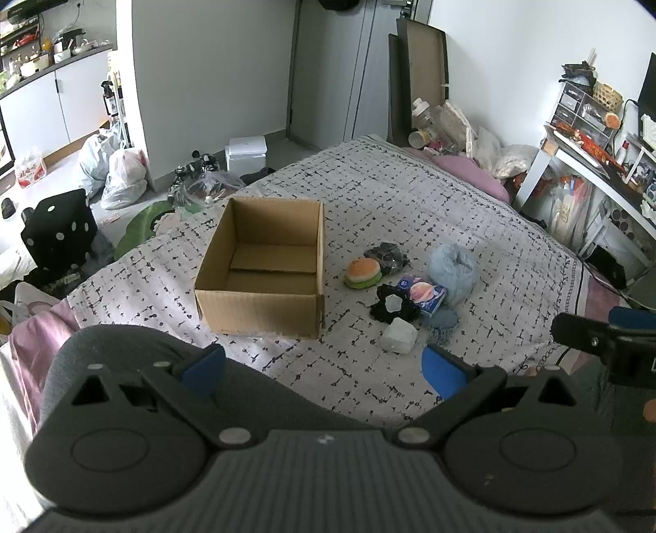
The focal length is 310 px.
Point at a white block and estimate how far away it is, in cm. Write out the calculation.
Location: (399, 336)
Endpoints: (391, 352), (407, 322)
Size in the image = sqrt((407 - 391)^2 + (352 - 322)^2) = 34 px
Actual size ≈ 4.6 cm
Depth = focal length * actual size / size in the image = 310 * 4.6 / 34 = 41.9 cm
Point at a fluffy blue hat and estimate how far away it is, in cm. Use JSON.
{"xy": [453, 269], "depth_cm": 42.6}
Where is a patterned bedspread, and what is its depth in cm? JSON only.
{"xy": [410, 197], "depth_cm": 66.1}
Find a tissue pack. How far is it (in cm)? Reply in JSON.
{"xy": [427, 294], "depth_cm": 42.5}
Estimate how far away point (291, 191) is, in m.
0.631
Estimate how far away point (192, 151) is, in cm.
137.3
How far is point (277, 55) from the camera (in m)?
1.354
